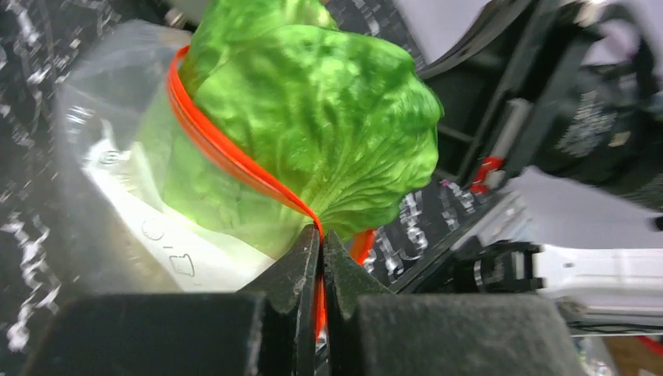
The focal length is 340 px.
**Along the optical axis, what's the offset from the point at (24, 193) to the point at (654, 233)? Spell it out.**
twenty-six centimetres

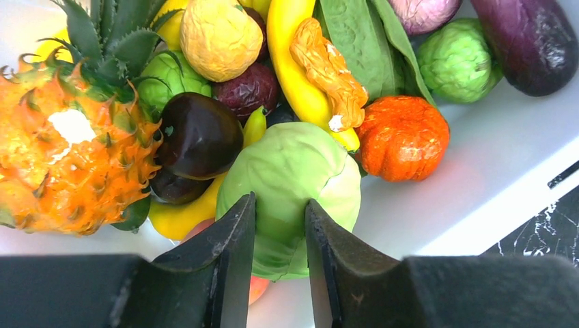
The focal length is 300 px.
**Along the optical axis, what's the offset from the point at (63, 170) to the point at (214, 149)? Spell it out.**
five centimetres

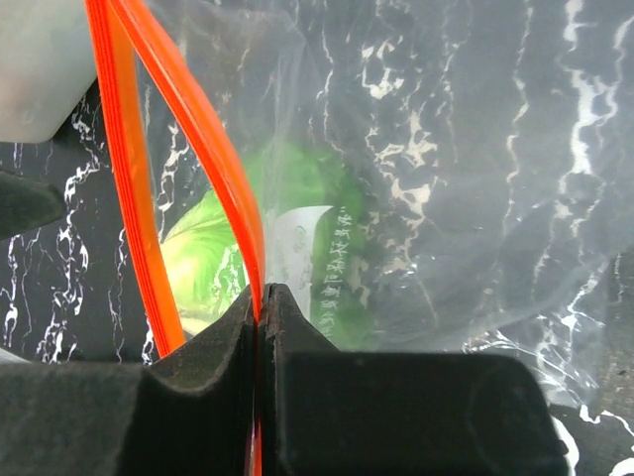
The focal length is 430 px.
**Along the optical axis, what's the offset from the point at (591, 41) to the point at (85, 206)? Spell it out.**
seventeen centimetres

